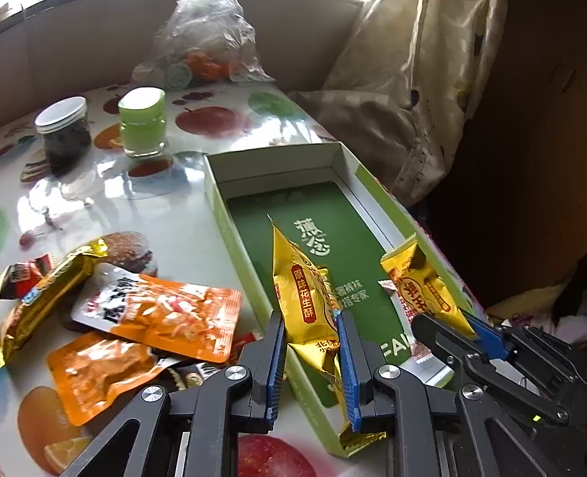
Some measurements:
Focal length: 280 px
the tablecloth at (140, 200) camera depth:
9 inches
the loose pouches at (163, 308) camera depth:
6 inches
the box at (216, 200) camera depth:
8 inches
the spot at pixel (502, 238) camera depth:
28 inches
the spot at pixel (451, 101) camera depth:
19 inches
